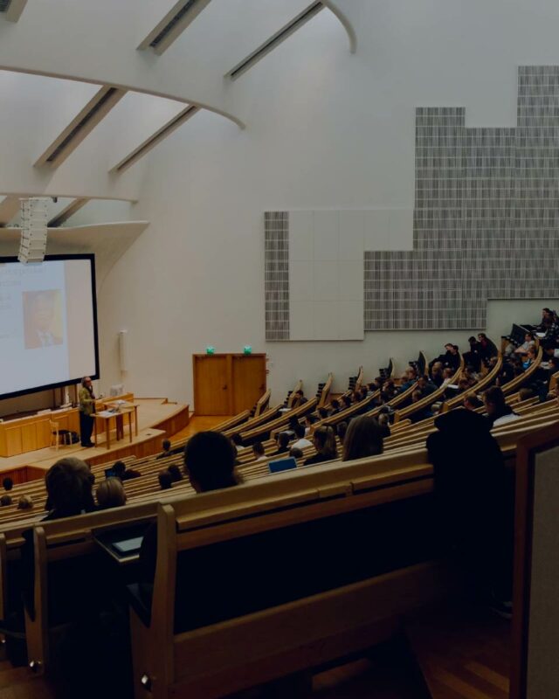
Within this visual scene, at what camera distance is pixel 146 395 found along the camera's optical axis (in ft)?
44.9

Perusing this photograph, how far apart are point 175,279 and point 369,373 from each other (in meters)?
3.70

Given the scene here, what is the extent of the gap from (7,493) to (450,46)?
9.84 metres

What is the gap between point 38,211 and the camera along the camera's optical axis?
35.1 ft

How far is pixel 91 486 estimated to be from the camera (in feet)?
10.1

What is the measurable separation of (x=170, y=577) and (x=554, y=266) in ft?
41.3

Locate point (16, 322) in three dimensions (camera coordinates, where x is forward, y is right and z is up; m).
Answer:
(11.38, -3.81, 0.38)

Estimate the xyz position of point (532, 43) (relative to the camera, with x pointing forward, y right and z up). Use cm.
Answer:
(1290, 414, 502)

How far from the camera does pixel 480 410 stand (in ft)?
20.3

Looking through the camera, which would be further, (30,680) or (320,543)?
(30,680)

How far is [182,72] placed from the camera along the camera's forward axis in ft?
30.8

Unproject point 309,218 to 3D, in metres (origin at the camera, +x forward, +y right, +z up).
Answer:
(13.25, 0.51, 2.20)

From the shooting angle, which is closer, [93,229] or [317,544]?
[317,544]

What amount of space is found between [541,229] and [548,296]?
3.78 feet

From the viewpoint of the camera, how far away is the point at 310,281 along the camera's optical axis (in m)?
13.4

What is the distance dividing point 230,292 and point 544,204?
5.53 meters

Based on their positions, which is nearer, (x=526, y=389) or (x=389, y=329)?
(x=526, y=389)

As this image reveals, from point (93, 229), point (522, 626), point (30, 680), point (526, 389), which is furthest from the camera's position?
point (93, 229)

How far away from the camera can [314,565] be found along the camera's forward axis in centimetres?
240

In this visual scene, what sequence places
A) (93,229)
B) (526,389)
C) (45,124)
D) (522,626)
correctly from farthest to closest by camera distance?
(93,229) → (45,124) → (526,389) → (522,626)

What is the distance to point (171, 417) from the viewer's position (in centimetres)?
1230

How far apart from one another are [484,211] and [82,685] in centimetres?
1195

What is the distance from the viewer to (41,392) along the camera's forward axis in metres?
12.8
